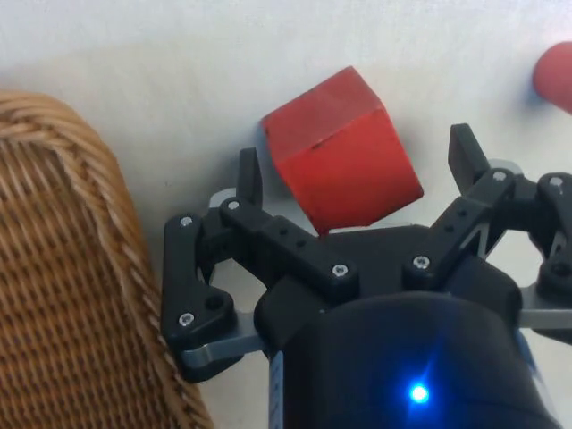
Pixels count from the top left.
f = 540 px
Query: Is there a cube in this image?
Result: Yes
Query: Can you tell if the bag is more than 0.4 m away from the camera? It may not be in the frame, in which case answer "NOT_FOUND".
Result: NOT_FOUND
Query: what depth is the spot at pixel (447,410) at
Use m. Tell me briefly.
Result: 0.10 m.
